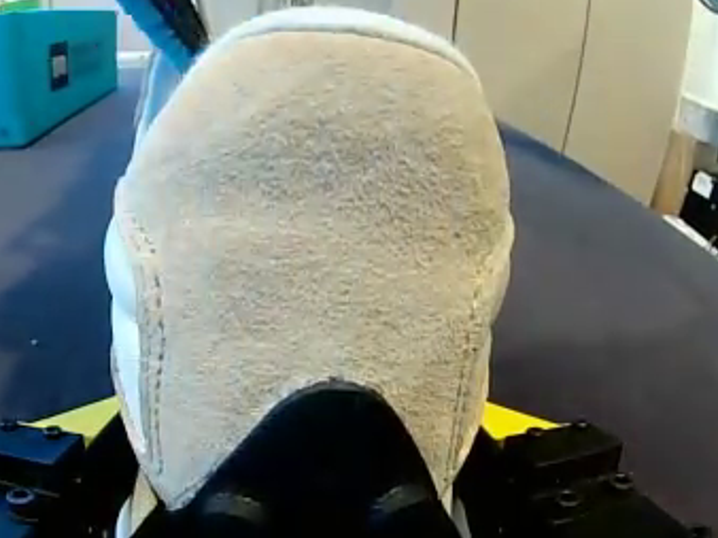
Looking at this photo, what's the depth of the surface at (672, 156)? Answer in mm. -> 2363 mm
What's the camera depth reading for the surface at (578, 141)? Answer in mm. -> 2372 mm
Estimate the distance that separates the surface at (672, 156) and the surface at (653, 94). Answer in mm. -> 427 mm
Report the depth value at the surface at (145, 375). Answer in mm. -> 69 mm
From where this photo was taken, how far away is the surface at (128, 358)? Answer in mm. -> 71 mm
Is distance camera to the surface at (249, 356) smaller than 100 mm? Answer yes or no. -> yes
